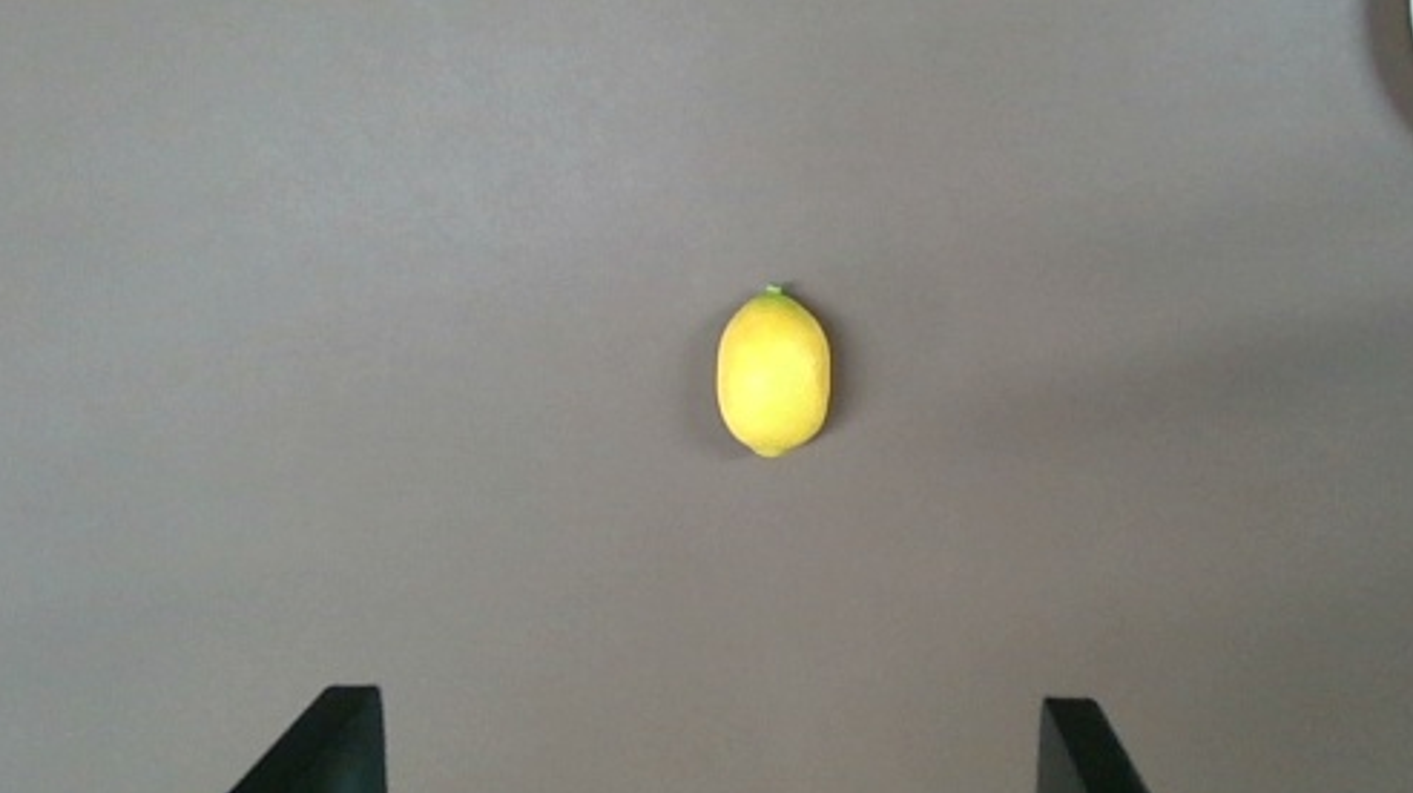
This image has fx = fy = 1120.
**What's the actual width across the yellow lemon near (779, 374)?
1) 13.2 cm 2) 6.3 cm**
2

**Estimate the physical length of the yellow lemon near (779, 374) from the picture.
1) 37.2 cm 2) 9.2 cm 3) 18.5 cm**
2

